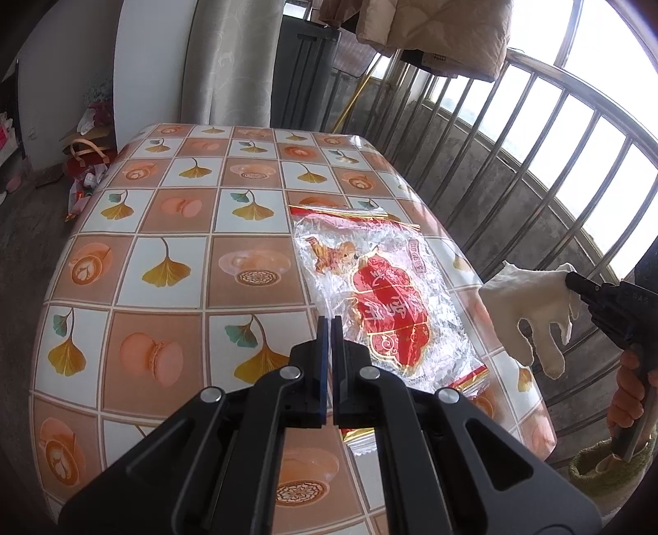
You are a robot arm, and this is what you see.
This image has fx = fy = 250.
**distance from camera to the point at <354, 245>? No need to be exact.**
6 inches

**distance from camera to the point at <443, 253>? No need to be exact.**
14 inches

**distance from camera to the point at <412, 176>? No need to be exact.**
51 inches

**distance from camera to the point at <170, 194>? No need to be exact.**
11 inches

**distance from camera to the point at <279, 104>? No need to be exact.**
32 inches

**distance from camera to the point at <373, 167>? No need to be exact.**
20 inches

